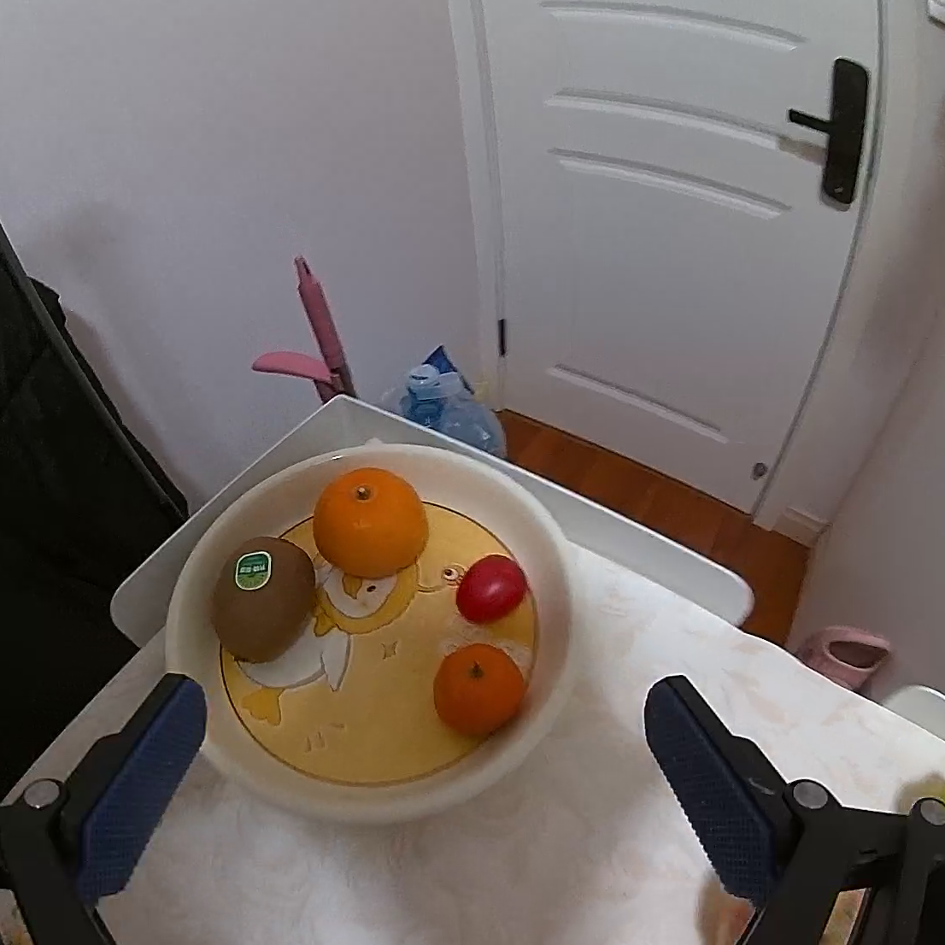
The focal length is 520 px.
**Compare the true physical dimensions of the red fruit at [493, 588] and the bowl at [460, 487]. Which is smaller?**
The red fruit

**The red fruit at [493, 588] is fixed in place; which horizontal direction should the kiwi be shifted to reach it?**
Right

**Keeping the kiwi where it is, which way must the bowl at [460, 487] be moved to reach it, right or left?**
Left

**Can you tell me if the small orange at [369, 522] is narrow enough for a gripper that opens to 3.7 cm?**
No

